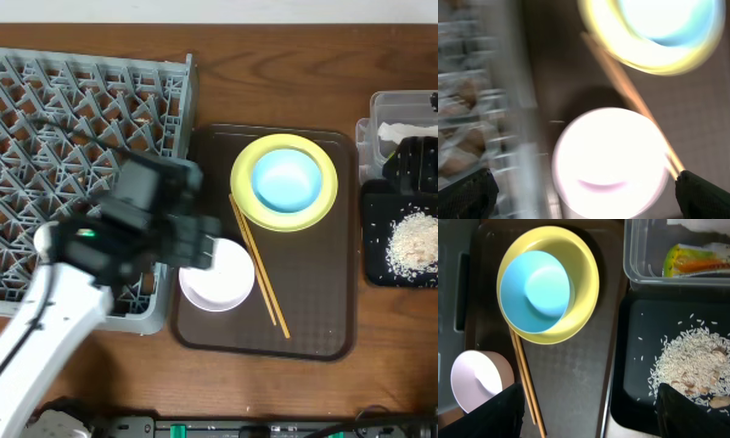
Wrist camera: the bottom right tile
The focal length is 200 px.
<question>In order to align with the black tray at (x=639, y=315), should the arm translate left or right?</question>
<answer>right</answer>
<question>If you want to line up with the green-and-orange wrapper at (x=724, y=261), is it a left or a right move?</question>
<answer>right</answer>
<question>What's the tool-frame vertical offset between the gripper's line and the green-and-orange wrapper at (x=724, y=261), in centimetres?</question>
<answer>4.7 cm up</answer>
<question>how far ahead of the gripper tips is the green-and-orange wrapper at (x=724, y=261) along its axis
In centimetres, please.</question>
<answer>around 16.8 cm</answer>
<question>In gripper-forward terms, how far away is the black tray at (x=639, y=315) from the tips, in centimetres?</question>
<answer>around 19.7 cm</answer>
